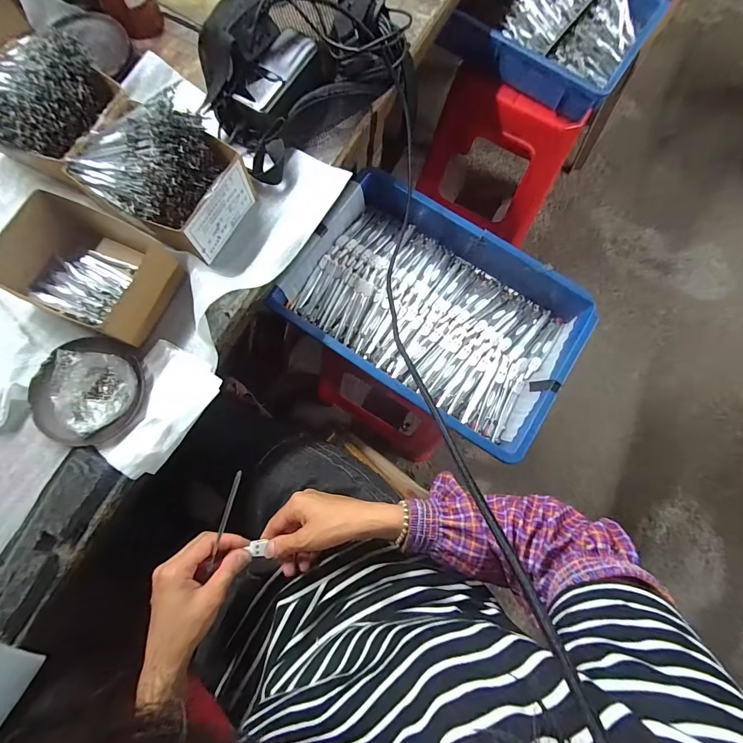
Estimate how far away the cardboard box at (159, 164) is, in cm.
43.0
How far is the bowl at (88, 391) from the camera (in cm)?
40.5
